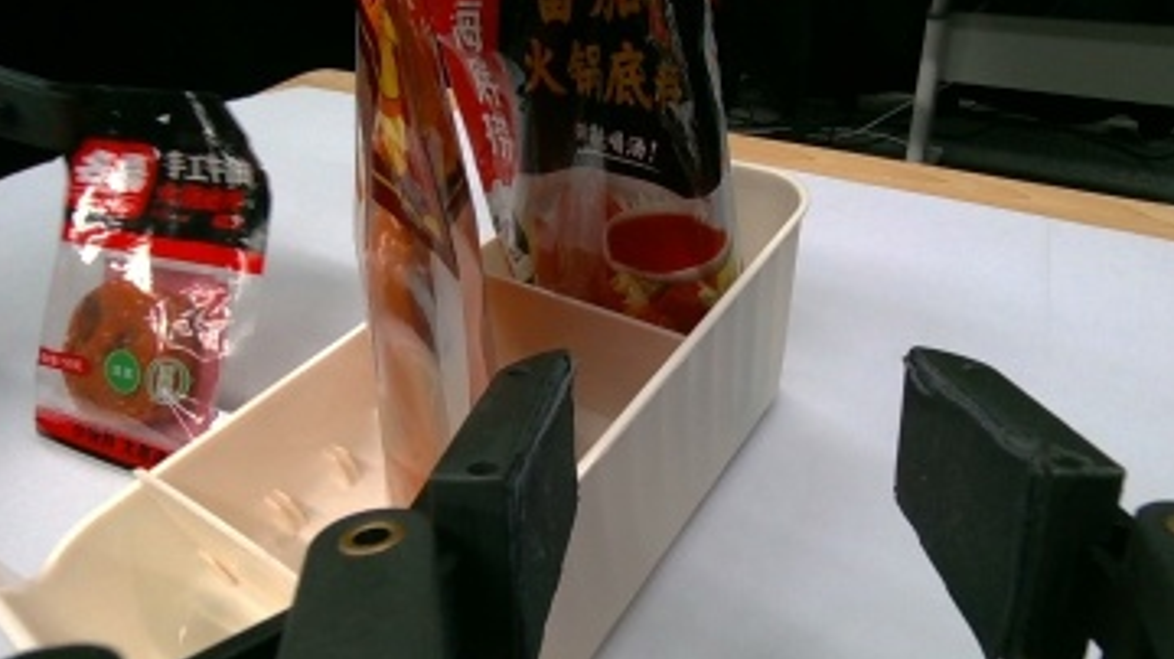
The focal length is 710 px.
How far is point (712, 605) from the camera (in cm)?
23.0
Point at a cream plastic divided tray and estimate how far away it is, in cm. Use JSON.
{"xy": [171, 572], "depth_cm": 21.8}
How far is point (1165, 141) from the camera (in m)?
1.815
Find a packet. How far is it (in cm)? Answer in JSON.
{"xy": [167, 197], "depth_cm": 28.0}
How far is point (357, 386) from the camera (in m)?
0.266
